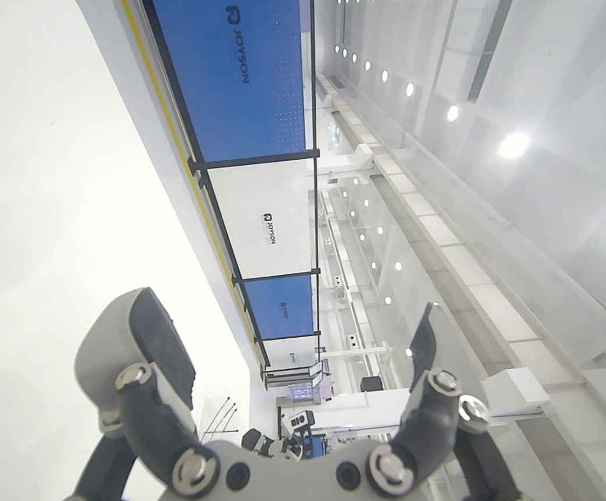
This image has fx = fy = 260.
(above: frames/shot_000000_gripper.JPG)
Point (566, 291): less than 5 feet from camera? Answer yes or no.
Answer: no
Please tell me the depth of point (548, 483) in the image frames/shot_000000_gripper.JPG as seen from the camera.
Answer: 7.6 feet
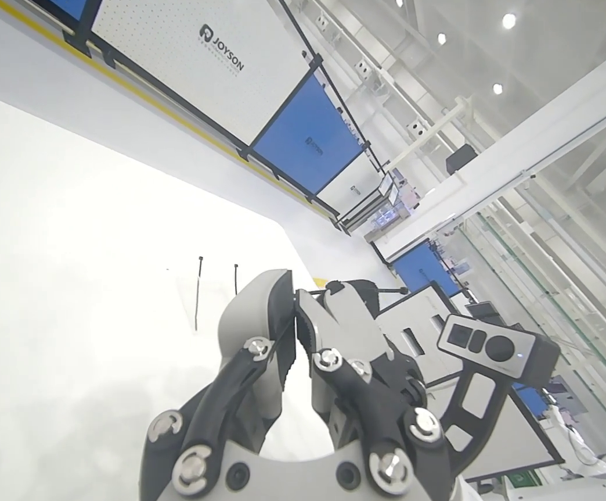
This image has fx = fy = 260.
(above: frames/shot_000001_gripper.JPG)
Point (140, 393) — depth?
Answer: 0.7 feet
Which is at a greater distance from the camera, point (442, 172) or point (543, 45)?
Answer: point (442, 172)
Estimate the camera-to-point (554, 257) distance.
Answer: 11.9 feet
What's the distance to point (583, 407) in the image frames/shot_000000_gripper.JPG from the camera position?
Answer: 7.4 feet
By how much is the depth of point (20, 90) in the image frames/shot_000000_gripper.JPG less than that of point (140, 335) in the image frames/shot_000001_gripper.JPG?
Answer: 0.2 feet
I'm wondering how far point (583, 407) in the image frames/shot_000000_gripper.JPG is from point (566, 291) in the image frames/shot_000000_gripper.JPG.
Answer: 3.4 feet
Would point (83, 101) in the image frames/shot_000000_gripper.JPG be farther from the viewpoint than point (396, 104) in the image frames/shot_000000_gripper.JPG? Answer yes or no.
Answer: no
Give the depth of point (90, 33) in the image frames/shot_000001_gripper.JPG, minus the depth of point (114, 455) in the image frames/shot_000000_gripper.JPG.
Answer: 4.7 feet
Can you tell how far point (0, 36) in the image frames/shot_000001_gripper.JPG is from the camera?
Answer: 3.7 feet
